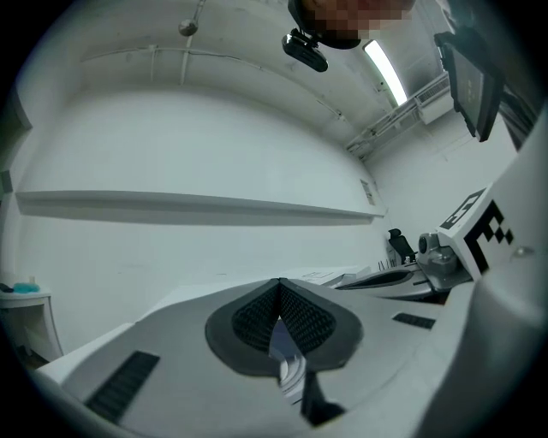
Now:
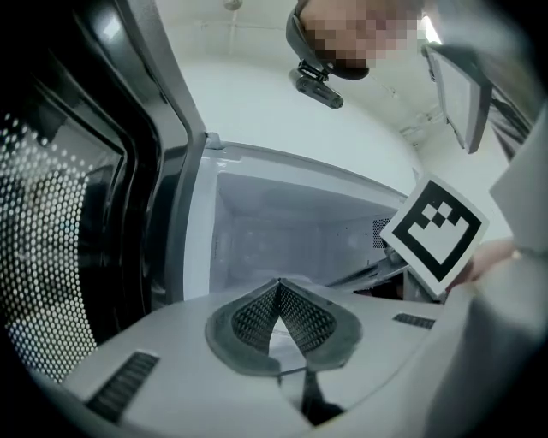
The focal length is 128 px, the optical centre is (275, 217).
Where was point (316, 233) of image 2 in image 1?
hidden
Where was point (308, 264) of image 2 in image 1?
hidden
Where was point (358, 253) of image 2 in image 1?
hidden
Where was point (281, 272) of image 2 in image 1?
hidden
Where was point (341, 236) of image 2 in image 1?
hidden
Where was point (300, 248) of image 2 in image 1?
hidden
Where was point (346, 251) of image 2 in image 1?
hidden
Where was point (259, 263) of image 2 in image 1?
hidden
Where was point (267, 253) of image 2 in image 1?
hidden
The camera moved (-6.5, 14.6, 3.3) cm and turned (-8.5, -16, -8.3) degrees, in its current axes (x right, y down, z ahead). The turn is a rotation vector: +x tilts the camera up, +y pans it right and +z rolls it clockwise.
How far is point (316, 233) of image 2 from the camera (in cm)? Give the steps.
In image 1: hidden, so can't triangulate
Depth by eye ≈ 40.5 cm
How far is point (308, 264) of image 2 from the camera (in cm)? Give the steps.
In image 1: hidden, so can't triangulate
Depth by eye ≈ 38.9 cm
